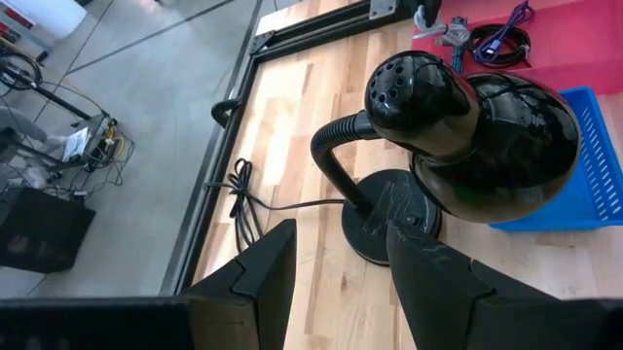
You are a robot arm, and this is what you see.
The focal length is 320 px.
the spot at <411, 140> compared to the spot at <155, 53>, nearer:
The spot at <411, 140>
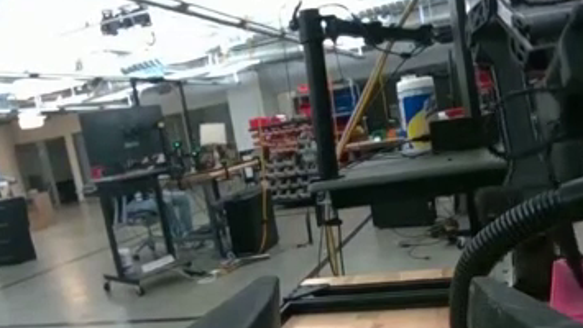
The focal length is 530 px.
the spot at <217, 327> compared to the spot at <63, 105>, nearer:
The spot at <217, 327>
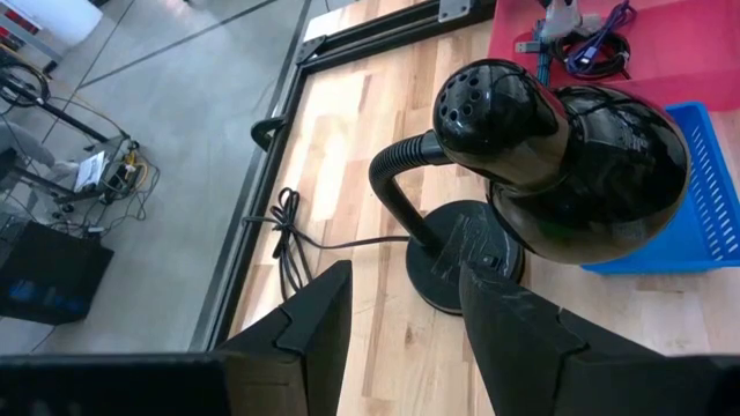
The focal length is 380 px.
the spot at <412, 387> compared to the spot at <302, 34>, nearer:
The spot at <412, 387>
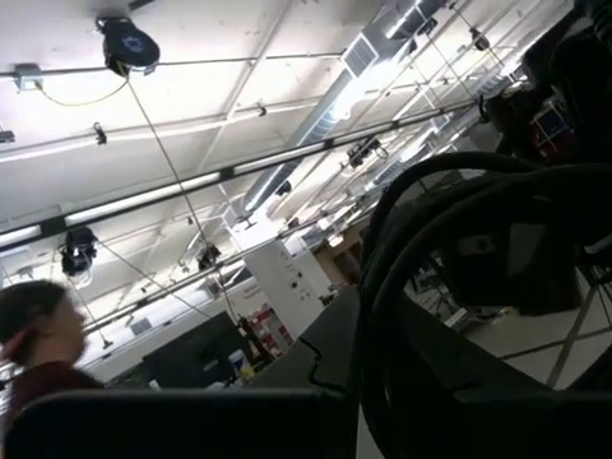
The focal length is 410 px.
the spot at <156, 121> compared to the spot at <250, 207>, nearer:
The spot at <156, 121>
